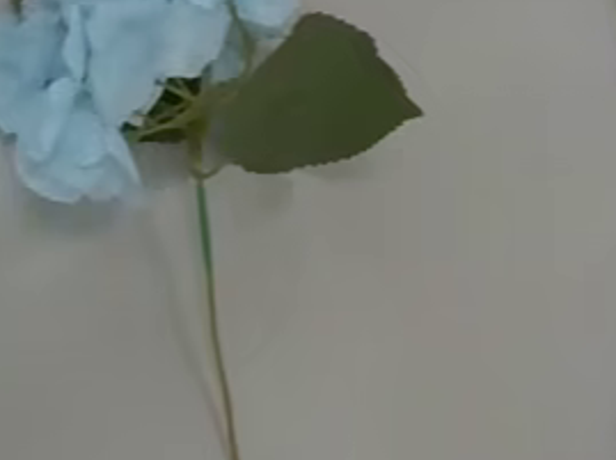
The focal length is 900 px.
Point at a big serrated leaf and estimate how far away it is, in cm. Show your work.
Pixel: (326, 90)
Endpoints: (227, 157), (377, 55)
Span in pixels = sqrt((377 - 227)^2 + (157 - 55)^2) = 181 px
Actual span ≈ 9.0 cm
Distance = focal length * actual span / span in pixels = 900 * 9.0 / 181 = 44.8 cm
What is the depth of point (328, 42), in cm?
41.7
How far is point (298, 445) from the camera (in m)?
0.474
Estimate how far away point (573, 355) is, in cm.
63.3
